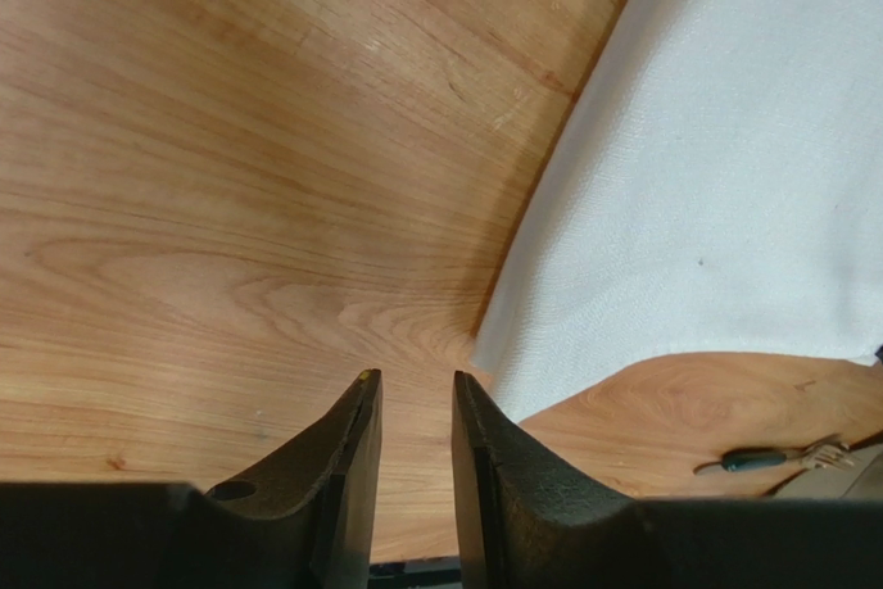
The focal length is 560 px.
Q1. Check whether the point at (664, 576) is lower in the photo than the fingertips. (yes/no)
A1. Yes

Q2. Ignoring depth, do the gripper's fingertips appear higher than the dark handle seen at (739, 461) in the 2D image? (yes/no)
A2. Yes

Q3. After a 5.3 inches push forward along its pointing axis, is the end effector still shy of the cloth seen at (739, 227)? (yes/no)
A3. No

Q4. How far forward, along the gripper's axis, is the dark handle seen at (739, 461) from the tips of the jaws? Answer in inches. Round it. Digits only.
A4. 4

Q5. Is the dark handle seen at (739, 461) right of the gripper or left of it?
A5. right

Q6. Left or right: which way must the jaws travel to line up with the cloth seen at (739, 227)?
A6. right

